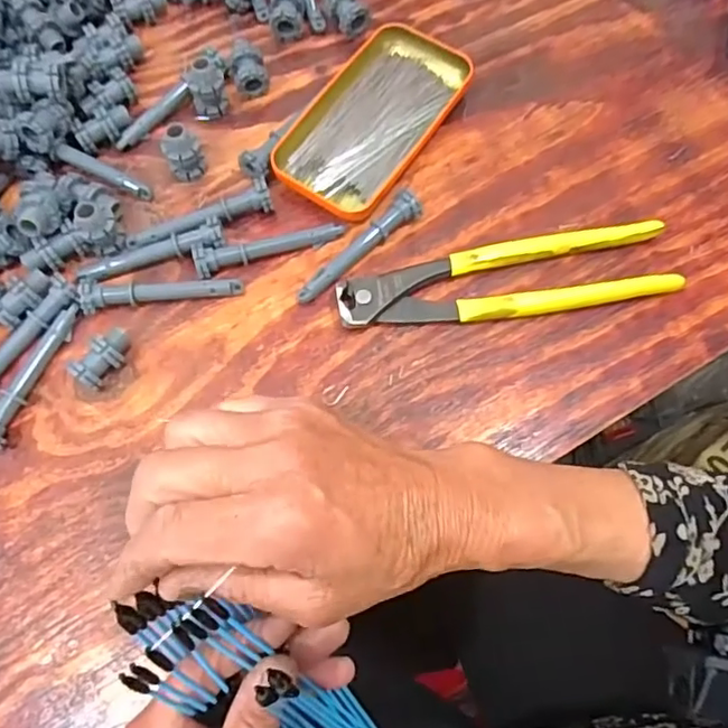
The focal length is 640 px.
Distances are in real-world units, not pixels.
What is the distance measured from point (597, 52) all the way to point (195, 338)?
34.9 centimetres

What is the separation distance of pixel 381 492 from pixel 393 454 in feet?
0.086

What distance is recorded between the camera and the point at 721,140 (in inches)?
16.93

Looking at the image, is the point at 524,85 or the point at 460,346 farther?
the point at 524,85

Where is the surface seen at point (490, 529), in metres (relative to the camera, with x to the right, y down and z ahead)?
(0.051, 0.067, 0.258)

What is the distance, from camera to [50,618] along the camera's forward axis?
1.108 feet

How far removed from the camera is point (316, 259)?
0.406 metres

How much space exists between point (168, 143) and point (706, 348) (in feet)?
1.160

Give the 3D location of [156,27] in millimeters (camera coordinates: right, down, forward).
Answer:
(-157, -255, 483)

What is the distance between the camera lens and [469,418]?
1.202ft

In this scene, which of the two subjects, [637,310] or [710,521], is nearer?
[710,521]

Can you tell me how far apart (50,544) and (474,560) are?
0.776 ft

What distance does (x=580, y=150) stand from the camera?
1.404 ft

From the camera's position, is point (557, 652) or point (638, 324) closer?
point (638, 324)

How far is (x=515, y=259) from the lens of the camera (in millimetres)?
388

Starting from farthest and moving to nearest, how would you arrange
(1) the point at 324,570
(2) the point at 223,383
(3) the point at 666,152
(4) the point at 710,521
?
(3) the point at 666,152 → (2) the point at 223,383 → (4) the point at 710,521 → (1) the point at 324,570

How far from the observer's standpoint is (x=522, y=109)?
44.4 cm

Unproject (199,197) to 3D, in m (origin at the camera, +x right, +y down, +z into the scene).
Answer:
(-0.109, -0.111, 0.425)

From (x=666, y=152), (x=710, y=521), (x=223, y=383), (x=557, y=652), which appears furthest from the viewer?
(x=557, y=652)

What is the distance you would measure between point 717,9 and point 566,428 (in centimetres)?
34.6

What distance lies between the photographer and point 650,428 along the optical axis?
1137 mm

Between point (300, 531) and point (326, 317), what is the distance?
187mm

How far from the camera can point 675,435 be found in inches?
38.34
